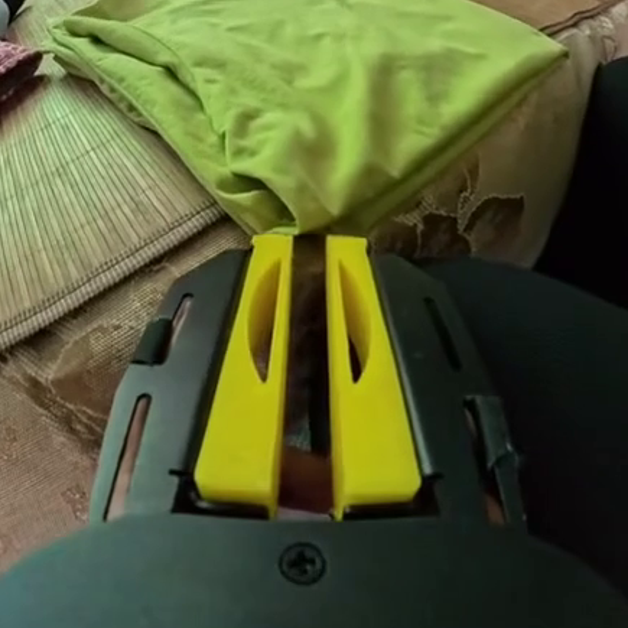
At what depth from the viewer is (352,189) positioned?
21.5cm

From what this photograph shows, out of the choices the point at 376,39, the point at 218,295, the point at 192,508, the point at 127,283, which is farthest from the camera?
the point at 376,39

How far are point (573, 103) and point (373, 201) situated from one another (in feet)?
0.991

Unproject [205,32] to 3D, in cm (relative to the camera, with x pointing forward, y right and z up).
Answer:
(29.6, -9.6, 24.6)

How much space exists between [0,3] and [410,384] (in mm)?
798

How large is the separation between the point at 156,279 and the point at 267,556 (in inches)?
7.37

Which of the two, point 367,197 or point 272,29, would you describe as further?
point 272,29

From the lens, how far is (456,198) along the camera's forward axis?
28.5cm

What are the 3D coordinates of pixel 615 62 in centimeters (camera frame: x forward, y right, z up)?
(33.3, 35.7, 27.2)

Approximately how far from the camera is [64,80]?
339 mm

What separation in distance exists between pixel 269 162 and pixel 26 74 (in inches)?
15.04

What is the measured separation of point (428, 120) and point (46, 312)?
0.263 meters

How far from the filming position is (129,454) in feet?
0.228

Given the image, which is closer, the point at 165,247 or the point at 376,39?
the point at 165,247

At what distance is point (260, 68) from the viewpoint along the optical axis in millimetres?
256

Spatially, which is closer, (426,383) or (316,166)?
(426,383)

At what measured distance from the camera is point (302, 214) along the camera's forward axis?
19.8 centimetres

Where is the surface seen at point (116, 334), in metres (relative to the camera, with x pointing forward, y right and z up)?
(0.203, -0.105, -0.013)

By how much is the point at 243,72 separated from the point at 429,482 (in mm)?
277

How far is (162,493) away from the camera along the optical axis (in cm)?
6.3

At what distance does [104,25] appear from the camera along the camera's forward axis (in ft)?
0.936

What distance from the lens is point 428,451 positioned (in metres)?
0.071

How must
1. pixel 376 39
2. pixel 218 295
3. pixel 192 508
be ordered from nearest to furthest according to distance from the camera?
1. pixel 192 508
2. pixel 218 295
3. pixel 376 39
